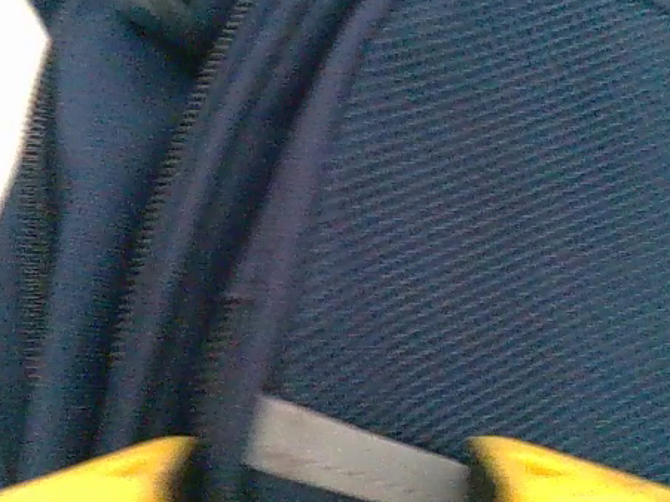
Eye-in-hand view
the spot at pixel (409, 288) depth estimate - 0.090 m
camera-to-spot at pixel (462, 324) distance - 0.091 m
measured distance the spot at pixel (187, 478) to the spot at pixel (14, 349) - 0.038 m
depth reading for the spot at pixel (511, 195) - 0.096 m
the spot at pixel (379, 363) to the spot at pixel (409, 288) straight line - 0.012 m
